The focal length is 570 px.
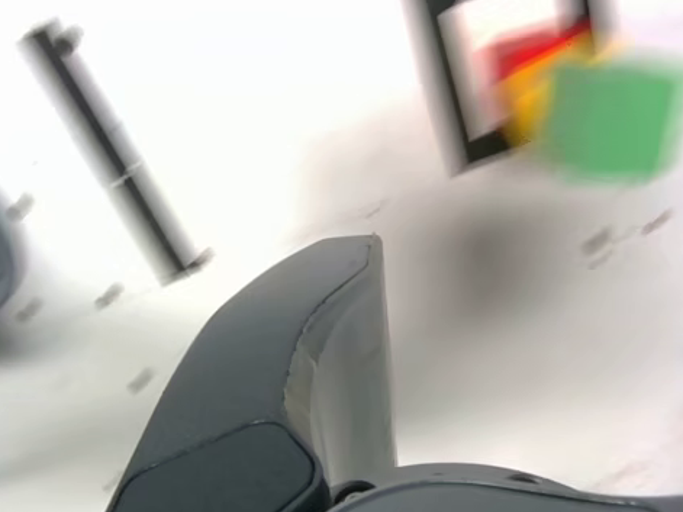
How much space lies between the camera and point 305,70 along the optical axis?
1.017 ft

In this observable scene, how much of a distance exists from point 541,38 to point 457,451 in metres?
0.30

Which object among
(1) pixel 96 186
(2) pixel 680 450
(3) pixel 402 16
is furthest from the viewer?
(2) pixel 680 450

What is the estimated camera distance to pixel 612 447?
0.44m

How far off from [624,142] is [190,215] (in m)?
0.23

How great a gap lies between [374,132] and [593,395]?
26.2 centimetres

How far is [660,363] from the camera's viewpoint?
40.5 centimetres

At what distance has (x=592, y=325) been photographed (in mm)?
388

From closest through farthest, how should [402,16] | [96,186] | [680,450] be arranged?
1. [402,16]
2. [96,186]
3. [680,450]

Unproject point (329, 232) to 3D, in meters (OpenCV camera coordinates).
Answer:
(-0.007, -0.014, 0.349)

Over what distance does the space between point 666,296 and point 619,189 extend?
3.72 inches

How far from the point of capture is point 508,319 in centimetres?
38.3

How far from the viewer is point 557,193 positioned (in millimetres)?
346

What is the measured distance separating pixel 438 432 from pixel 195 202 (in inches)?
9.67

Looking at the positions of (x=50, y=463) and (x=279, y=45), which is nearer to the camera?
(x=279, y=45)

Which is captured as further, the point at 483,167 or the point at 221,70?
the point at 483,167

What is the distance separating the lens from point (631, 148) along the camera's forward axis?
0.744ft

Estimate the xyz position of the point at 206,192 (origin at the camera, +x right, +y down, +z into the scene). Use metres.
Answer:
(-0.077, -0.036, 0.336)

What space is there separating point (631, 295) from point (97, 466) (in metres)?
0.41

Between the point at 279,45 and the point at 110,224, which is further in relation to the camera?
the point at 110,224

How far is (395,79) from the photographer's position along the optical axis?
12.34 inches

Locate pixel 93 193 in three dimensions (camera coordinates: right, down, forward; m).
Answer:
(-0.141, -0.035, 0.333)

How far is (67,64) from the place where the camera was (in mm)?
304
